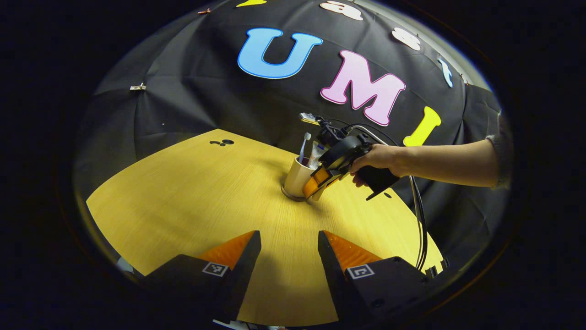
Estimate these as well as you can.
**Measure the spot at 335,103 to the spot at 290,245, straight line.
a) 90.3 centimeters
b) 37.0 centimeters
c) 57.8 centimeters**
c

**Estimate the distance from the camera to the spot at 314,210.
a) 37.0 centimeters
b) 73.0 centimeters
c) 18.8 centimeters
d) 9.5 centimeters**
a

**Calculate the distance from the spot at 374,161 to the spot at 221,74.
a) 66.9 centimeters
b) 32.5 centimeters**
a

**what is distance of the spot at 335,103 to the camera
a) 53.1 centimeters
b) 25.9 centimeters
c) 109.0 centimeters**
a

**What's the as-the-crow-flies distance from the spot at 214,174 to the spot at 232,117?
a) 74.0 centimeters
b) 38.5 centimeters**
b

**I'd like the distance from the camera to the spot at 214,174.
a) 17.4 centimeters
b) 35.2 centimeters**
b

